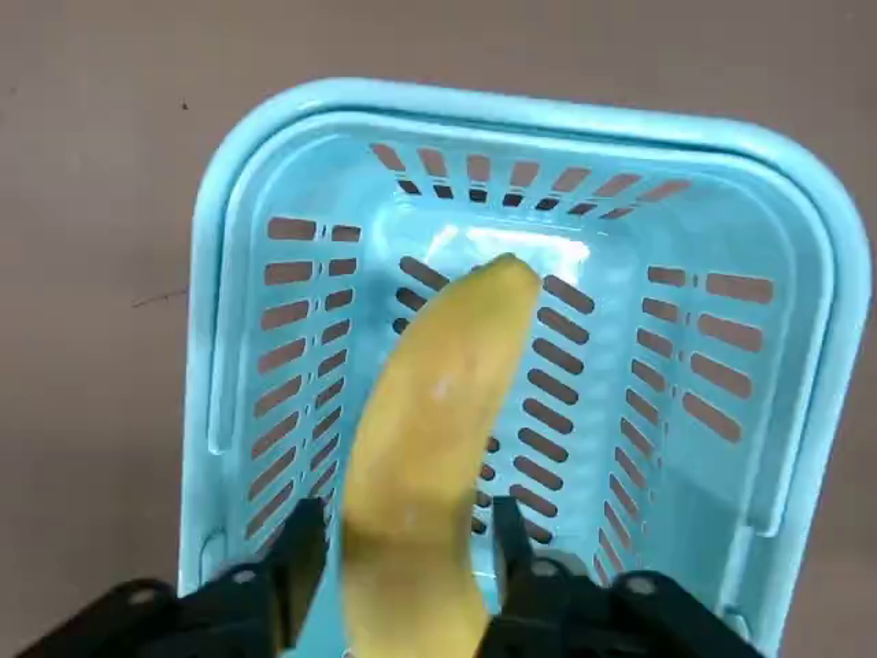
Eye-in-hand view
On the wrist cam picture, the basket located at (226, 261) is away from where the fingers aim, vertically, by seven centimetres up.
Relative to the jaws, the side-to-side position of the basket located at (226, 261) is six centimetres to the left.
